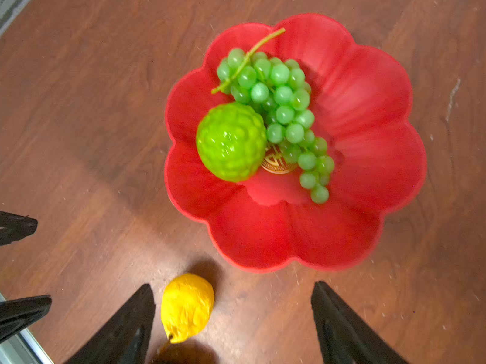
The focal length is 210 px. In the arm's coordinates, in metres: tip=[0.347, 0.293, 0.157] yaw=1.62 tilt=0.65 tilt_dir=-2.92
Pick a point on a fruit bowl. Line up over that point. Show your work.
Fruit bowl: pixel (266, 223)
Where the gripper would land: (245, 253)
Offset right in the image ~ 0.021 m
Offset up in the image ~ 0.026 m
Image right, in the arm's axes = (cos(yaw), sin(yaw)) = (cos(1.62), sin(1.62)) = (-0.049, 0.999)
Image up, in the arm's axes = (-sin(yaw), cos(yaw)) = (-0.999, -0.049)
Move = offset right * image right + offset up * image up = 0.021 * (-0.049, 0.999) + 0.026 * (-0.999, -0.049) = (-0.027, 0.020) m
New position = tip + move = (0.347, 0.293) + (-0.027, 0.020) = (0.320, 0.313) m
Distance to move = sqrt((-0.027)**2 + 0.020**2) = 0.034 m
Lined up already (within 0.02 m)? 0.034 >= 0.02, so no
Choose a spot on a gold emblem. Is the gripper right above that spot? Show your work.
Gold emblem: pixel (274, 163)
Where the gripper would land: (245, 253)
Offset right in the image ~ 0.034 m
Offset up in the image ~ 0.092 m
Image right, in the arm's axes = (cos(yaw), sin(yaw)) = (cos(1.62), sin(1.62)) = (-0.049, 0.999)
Image up, in the arm's axes = (-sin(yaw), cos(yaw)) = (-0.999, -0.049)
Move = offset right * image right + offset up * image up = 0.034 * (-0.049, 0.999) + 0.092 * (-0.999, -0.049) = (-0.094, 0.029) m
New position = tip + move = (0.347, 0.293) + (-0.094, 0.029) = (0.253, 0.322) m
Distance to move = sqrt((-0.094)**2 + 0.029**2) = 0.098 m
Lined up (within 0.02 m)? 0.098 >= 0.02, so no
